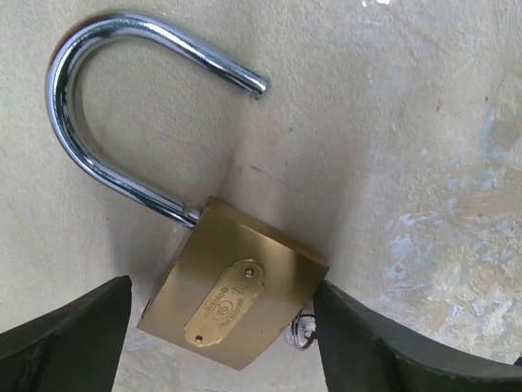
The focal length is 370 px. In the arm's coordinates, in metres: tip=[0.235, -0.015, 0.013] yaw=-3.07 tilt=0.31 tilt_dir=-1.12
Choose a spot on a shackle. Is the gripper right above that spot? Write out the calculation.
Shackle: at (99, 30)
Spot straight below the gripper: (221, 287)
Error right in the image ≈ -0.035 m
Error up in the image ≈ 0.092 m
Image right, in the arm's axes = (cos(yaw), sin(yaw)) = (cos(-3.07), sin(-3.07)) = (-0.997, -0.072)
Image up, in the arm's axes = (-sin(yaw), cos(yaw)) = (0.072, -0.997)
Move = error right × image right + error up × image up = -0.035 × (-0.997, -0.072) + 0.092 × (0.072, -0.997) = (0.042, -0.089) m
New position = tip + move = (0.235, -0.015) + (0.042, -0.089) = (0.277, -0.104) m
Length of the move = √(0.042² + (-0.089)²) = 0.098 m
Lined up (within 0.02 m)? 0.098 ≥ 0.02, so no
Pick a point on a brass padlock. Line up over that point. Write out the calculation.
Brass padlock: at (240, 280)
Spot straight below the gripper: (221, 287)
Error right in the image ≈ 0.009 m
Error up in the image ≈ 0.013 m
Image right, in the arm's axes = (cos(yaw), sin(yaw)) = (cos(-3.07), sin(-3.07)) = (-0.997, -0.072)
Image up, in the arm's axes = (-sin(yaw), cos(yaw)) = (0.072, -0.997)
Move = error right × image right + error up × image up = 0.009 × (-0.997, -0.072) + 0.013 × (0.072, -0.997) = (-0.008, -0.014) m
New position = tip + move = (0.235, -0.015) + (-0.008, -0.014) = (0.227, -0.029) m
Length of the move = √((-0.008)² + (-0.014)²) = 0.016 m
Lined up already (within 0.02 m)? 0.016 < 0.02, so yes
